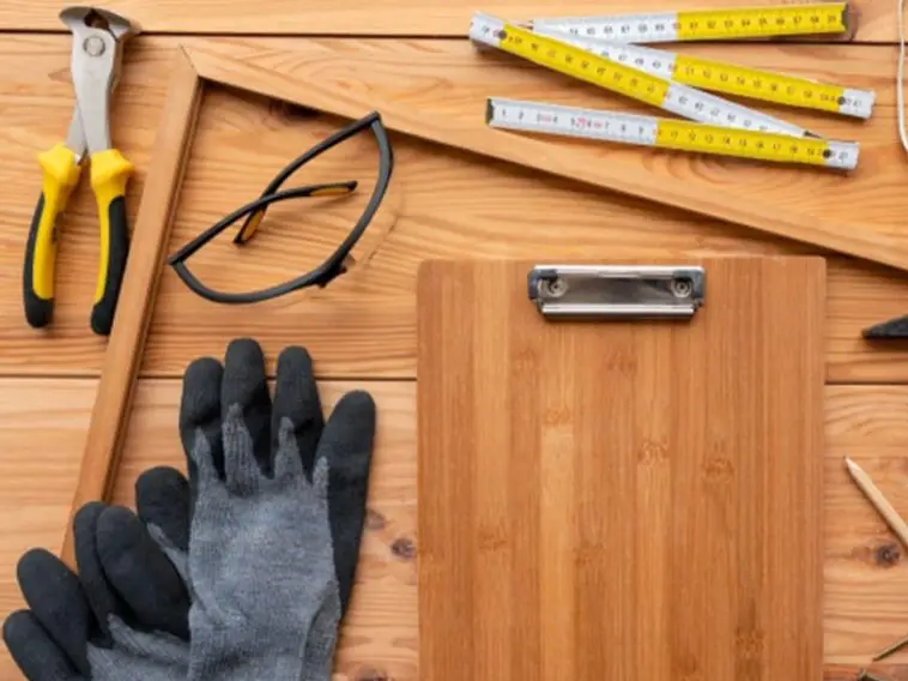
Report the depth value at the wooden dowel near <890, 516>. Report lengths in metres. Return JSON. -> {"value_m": 0.892}
